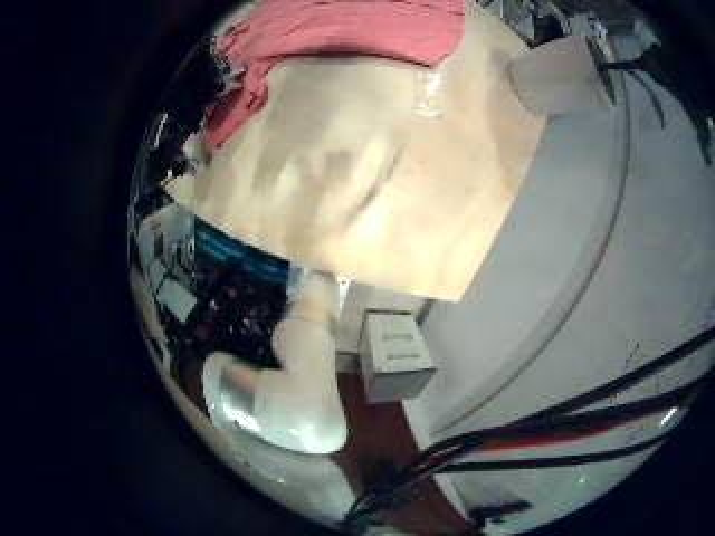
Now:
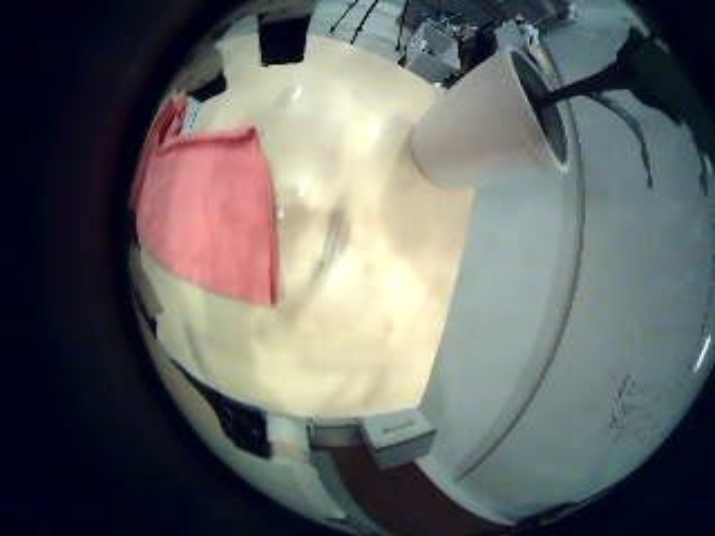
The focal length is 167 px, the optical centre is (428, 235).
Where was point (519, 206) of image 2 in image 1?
[570, 166]
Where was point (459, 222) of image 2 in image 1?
[532, 137]
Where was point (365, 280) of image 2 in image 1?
[465, 143]
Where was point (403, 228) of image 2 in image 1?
[497, 120]
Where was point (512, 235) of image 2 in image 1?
[559, 189]
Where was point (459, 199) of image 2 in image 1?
[534, 121]
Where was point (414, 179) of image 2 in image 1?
[508, 93]
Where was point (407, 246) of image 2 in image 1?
[497, 134]
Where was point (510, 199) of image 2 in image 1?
[563, 159]
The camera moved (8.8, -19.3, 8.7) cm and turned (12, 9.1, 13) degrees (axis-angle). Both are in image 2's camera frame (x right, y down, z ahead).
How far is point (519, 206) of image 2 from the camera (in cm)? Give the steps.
In image 1: (570, 166)
Lens distortion: too large to triangulate
Depth by eye ≈ 70.4 cm
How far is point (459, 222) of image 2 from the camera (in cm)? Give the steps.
In image 1: (532, 137)
Lens distortion: too large to triangulate
Depth by eye ≈ 34.9 cm
